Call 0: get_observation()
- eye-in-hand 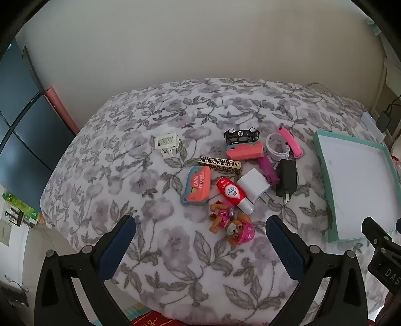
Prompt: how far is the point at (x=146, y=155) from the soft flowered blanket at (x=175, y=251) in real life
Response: The distance is about 0.232 m.

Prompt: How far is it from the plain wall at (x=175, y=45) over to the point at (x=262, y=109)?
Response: Somewhere around 0.449 m.

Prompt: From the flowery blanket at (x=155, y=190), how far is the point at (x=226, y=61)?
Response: I get 0.532 m.

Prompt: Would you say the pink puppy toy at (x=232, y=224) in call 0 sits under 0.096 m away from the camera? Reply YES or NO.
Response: NO

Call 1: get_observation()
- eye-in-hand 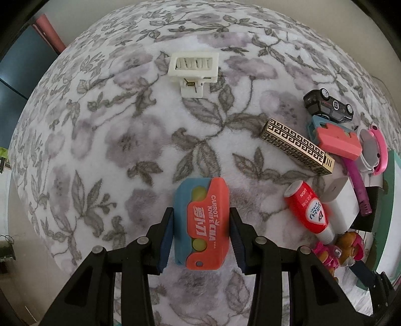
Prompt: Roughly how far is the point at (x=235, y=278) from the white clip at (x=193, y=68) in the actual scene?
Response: Around 0.212 m.

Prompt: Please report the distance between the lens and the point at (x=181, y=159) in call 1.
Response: It's about 0.136 m away.

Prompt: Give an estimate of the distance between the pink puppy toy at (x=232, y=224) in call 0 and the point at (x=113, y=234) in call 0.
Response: My estimate is 0.163 m.

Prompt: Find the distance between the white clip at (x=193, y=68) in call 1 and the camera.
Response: Around 0.136 m.

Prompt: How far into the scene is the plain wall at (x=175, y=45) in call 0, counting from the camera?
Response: 0.461 m, roughly.

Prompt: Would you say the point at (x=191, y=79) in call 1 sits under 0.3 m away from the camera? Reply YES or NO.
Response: YES

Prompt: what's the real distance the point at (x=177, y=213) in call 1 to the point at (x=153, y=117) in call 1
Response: Somewhere around 0.100 m.

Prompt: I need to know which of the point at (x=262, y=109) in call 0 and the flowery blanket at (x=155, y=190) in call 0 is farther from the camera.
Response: The point at (x=262, y=109) in call 0 sits farther back.

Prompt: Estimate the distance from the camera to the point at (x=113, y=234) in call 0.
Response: Looks like 0.076 m.

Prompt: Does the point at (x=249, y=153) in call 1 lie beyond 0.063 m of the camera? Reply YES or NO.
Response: YES

